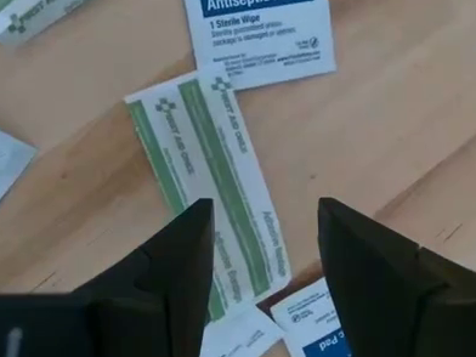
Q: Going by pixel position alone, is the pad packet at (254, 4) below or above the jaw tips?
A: Above.
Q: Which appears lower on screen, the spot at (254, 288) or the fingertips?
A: The spot at (254, 288).
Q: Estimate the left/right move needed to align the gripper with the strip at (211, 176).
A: 0.018 meters left.
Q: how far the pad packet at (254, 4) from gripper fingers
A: 0.072 meters.
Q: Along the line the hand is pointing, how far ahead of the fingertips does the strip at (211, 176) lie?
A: 0.031 meters.
